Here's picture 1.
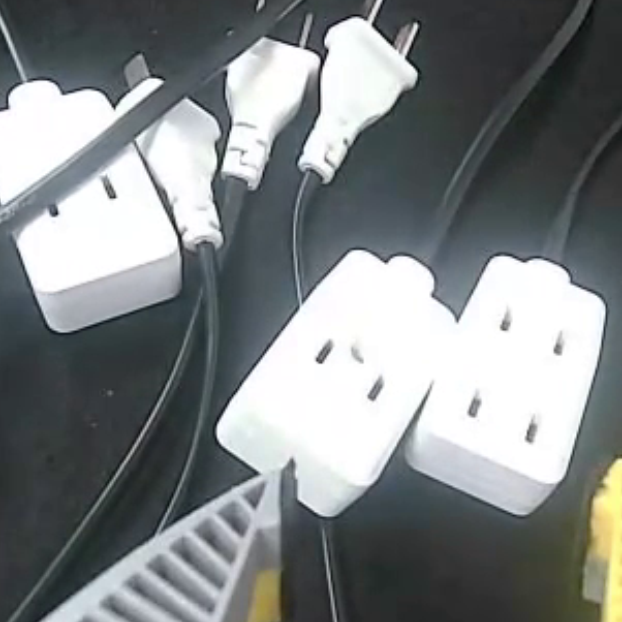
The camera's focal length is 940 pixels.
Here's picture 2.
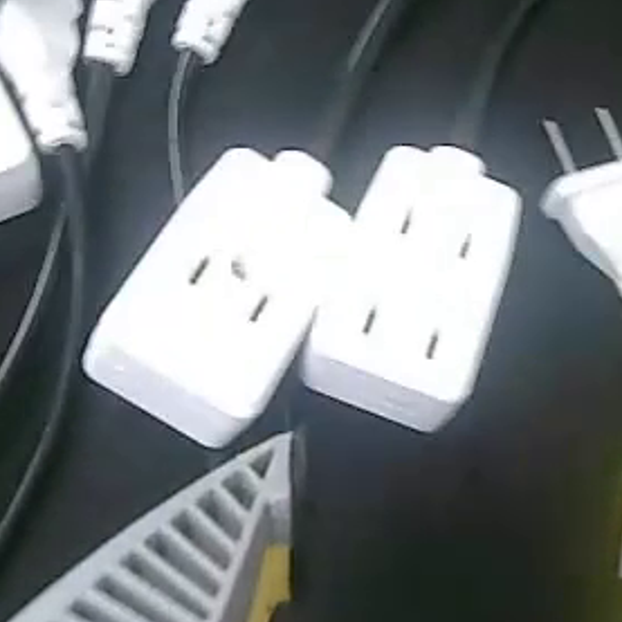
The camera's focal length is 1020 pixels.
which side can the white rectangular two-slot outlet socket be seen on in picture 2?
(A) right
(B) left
B
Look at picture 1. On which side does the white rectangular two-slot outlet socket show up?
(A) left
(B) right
B
